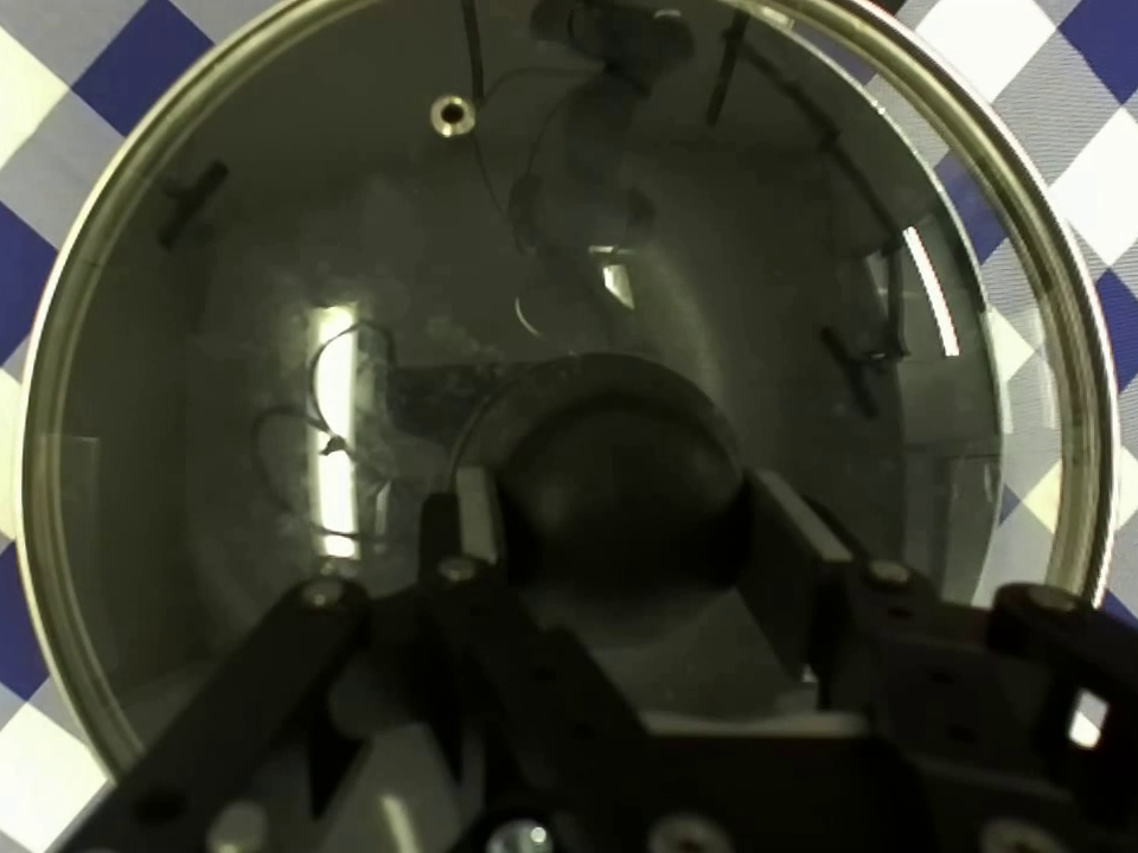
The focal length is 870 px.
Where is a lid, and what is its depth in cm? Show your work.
Position in the image: (443, 193)
Edges: (26, 419), (1065, 230)
Span in pixels = √((1065 − 26)² + (419 − 230)²) = 1056 px
True span ≈ 23.8 cm
Distance = focal length × true span / span in pixels = 870 × 23.8 / 1056 = 19.6 cm
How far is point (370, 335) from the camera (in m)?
0.20
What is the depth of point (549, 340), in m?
0.20
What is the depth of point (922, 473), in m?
0.21
